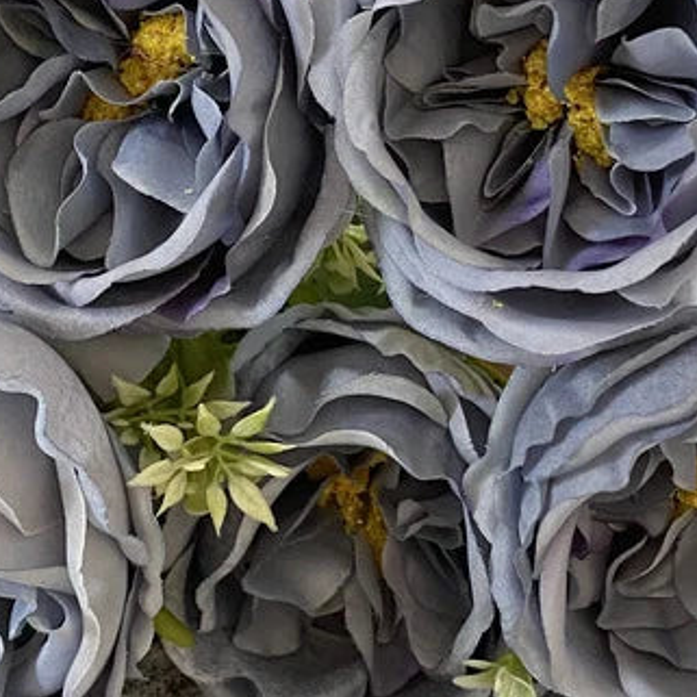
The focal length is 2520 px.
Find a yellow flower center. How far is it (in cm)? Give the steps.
Location: (563, 107)
Edge pixels: (524, 59), (613, 163)
Span in pixels = √((613 − 524)² + (163 − 59)²) = 137 px
Real span ≈ 1.8 cm
Distance = focal length × real span / span in pixels = 2520 × 1.8 / 137 = 33.1 cm
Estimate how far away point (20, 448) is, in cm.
33.9
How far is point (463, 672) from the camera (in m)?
0.378
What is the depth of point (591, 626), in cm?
35.0
